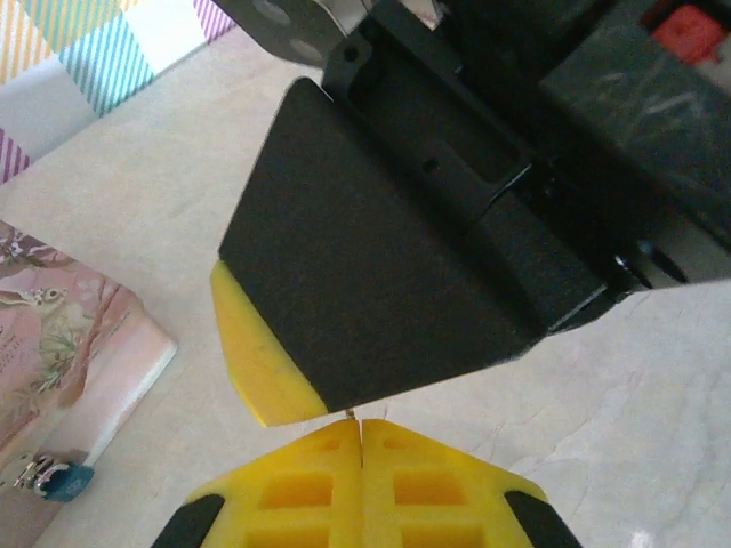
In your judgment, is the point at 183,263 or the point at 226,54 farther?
the point at 226,54

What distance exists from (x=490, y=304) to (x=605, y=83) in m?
0.031

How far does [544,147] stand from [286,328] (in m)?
0.049

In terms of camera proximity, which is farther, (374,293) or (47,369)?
(47,369)

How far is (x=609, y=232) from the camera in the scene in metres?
0.062

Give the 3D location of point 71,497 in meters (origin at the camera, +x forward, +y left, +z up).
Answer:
(0.304, 0.197, -0.152)

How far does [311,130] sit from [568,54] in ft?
0.131

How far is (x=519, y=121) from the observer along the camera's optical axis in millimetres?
63

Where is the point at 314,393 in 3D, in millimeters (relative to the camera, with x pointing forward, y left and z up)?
(76, 7, -20)

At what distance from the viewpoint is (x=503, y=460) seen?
324 millimetres

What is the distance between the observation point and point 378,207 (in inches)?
2.71

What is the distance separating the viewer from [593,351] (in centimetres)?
36.3

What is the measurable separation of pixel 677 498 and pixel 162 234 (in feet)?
1.552

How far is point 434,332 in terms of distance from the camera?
0.217ft

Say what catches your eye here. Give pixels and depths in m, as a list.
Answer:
- pink illustrated tin [70, 343]: 0.288 m
- padlock [58, 480]: 0.289 m

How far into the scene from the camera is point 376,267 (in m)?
0.069

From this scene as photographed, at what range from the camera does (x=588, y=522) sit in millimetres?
302

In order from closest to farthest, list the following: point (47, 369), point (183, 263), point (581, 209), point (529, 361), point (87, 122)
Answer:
point (581, 209)
point (47, 369)
point (529, 361)
point (183, 263)
point (87, 122)
